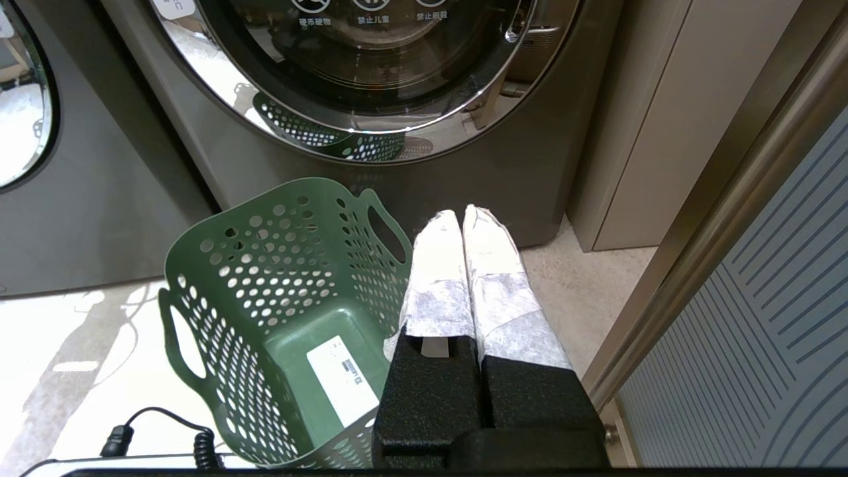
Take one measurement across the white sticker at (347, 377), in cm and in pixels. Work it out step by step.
Actual span ≈ 6.8 cm
Endpoints: (324, 391), (360, 370)
Apparent span = sqrt((360 - 324)^2 + (391 - 370)^2) = 42 px
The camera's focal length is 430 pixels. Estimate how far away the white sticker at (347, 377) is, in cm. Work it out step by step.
Distance = focal length * actual span / apparent span = 430 * 6.8 / 42 = 69.6 cm
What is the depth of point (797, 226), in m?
0.28
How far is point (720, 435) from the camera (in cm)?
38.7
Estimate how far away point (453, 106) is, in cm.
60.4
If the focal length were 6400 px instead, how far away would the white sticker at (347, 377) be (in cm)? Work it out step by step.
Distance = focal length * actual span / apparent span = 6400 * 6.8 / 42 = 1036.2 cm
